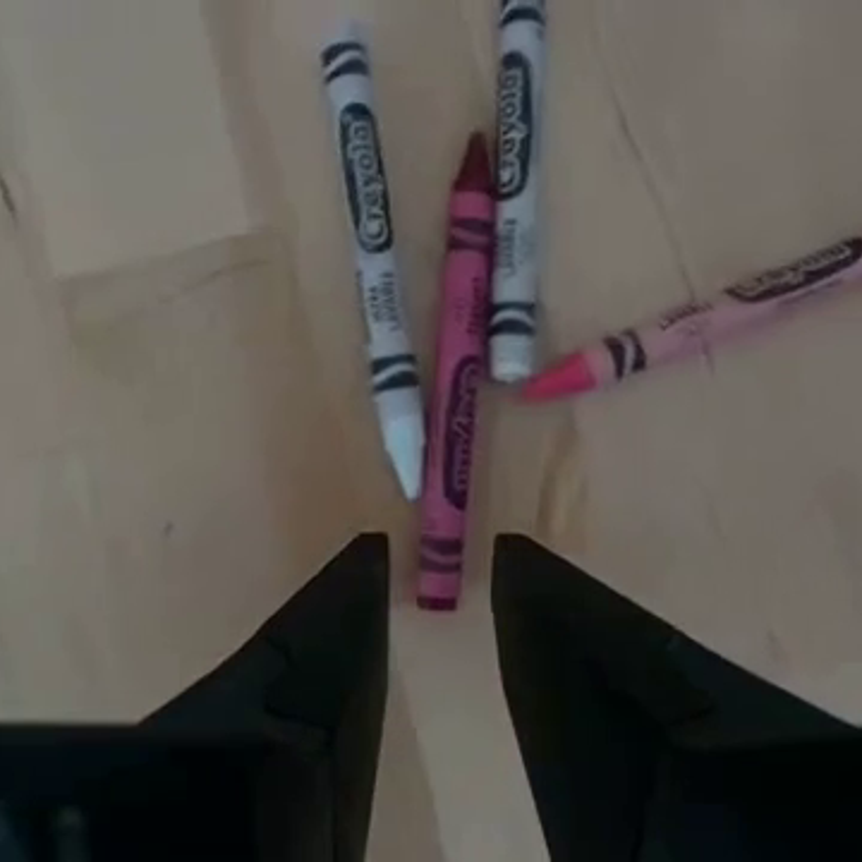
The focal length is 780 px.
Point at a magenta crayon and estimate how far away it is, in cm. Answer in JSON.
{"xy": [448, 384], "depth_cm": 14.8}
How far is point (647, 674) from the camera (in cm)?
6.6
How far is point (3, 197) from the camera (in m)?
0.152
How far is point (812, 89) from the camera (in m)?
0.154
